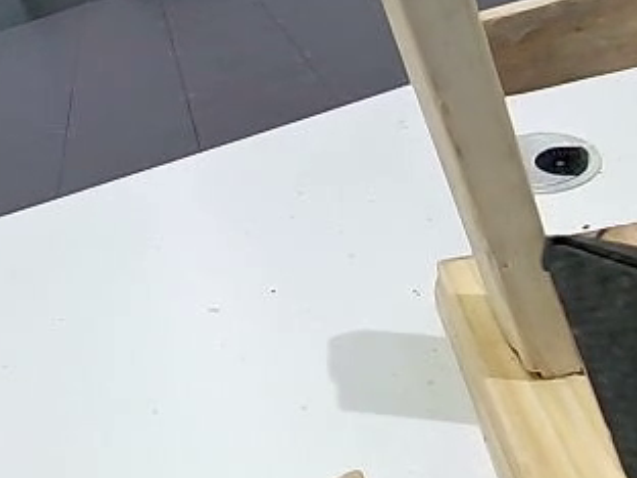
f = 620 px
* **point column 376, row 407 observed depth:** 25.8 cm
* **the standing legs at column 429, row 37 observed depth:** 16.5 cm
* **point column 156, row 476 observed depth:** 25.3 cm
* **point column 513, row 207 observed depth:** 18.9 cm
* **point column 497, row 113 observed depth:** 17.5 cm
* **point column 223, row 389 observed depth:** 28.6 cm
